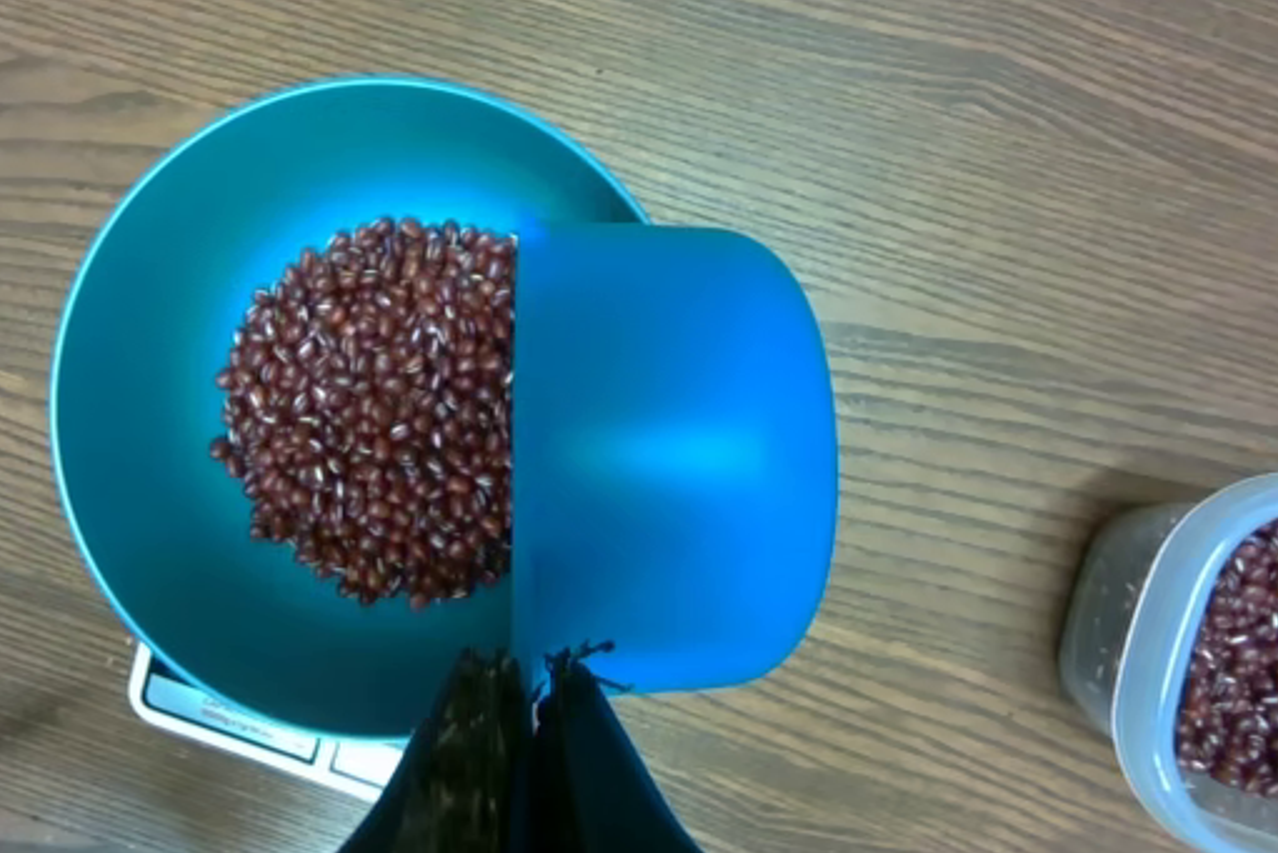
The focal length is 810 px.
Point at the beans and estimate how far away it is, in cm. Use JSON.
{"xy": [376, 408], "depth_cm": 24.5}
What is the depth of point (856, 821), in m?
0.30
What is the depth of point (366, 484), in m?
0.25
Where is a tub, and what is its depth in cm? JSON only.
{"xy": [1226, 659], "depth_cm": 27.2}
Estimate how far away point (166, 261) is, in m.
0.22
